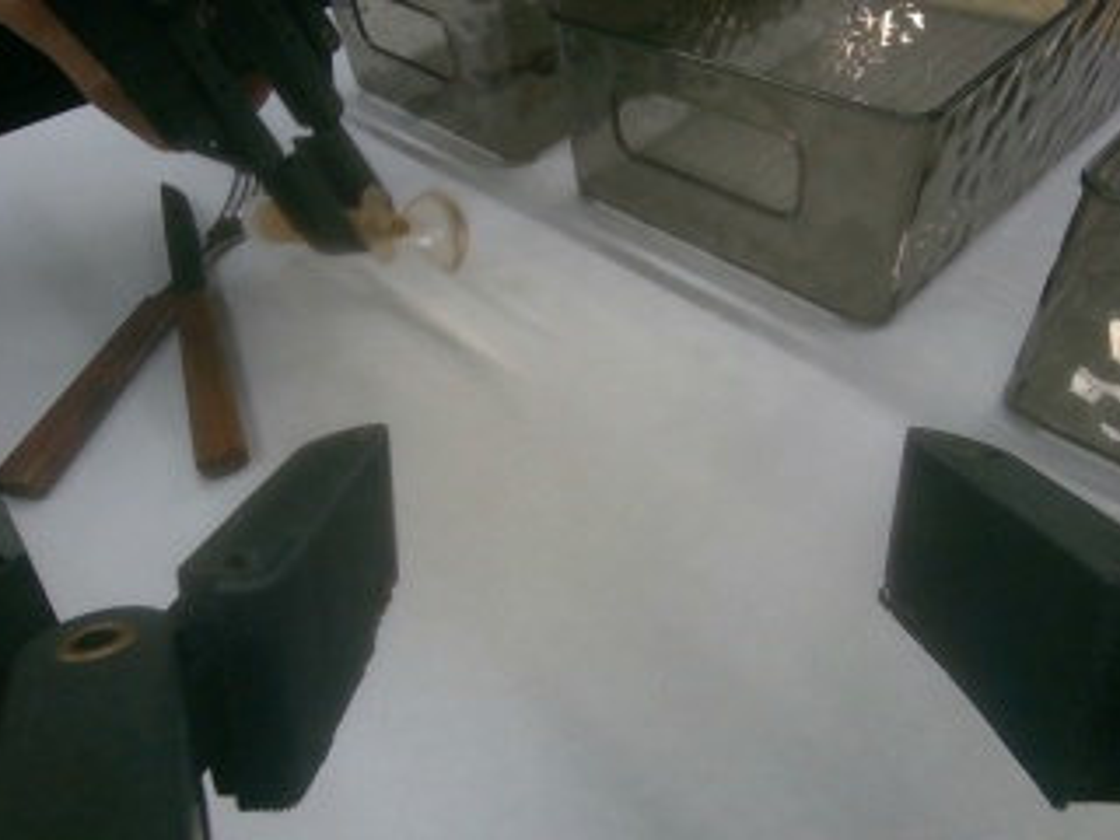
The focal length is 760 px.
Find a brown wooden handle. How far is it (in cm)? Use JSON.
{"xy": [36, 463], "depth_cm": 25.0}
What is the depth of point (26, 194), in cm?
39.2
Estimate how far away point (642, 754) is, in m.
0.17
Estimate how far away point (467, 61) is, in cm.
33.4
